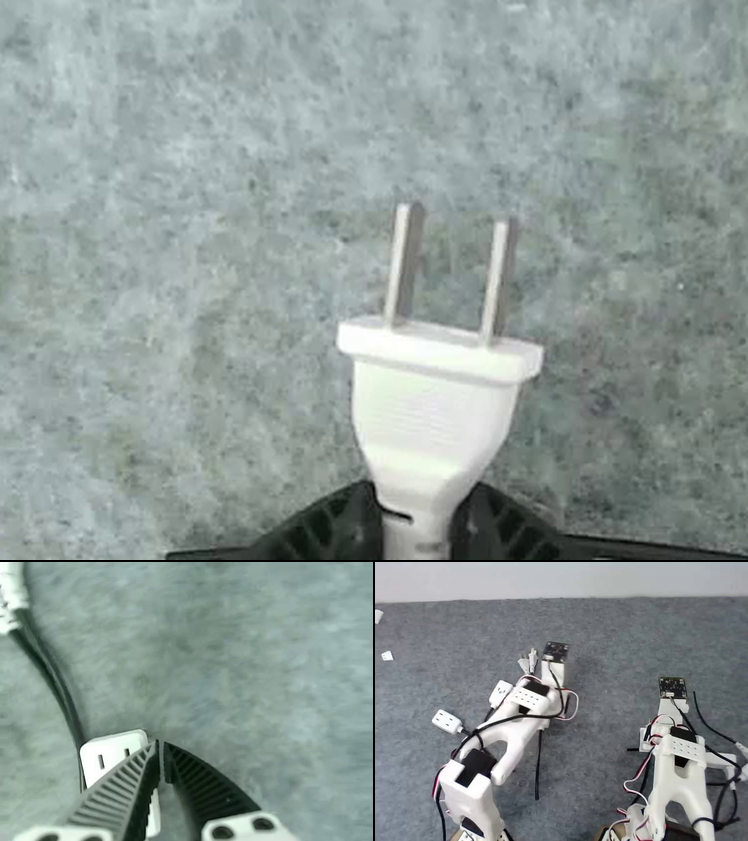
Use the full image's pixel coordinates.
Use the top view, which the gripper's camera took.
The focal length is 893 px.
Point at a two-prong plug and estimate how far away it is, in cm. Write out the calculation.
Position in the image: (433, 391)
Endpoints: (352, 380), (504, 442)
Apparent span = √((504 − 352)² + (442 − 380)²) = 164 px
Physical span ≈ 2.1 cm
Distance = focal length × physical span / apparent span = 893 × 2.1 / 164 = 11.4 cm
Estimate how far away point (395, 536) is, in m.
0.121
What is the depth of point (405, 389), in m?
0.112
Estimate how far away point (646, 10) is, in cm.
13.6
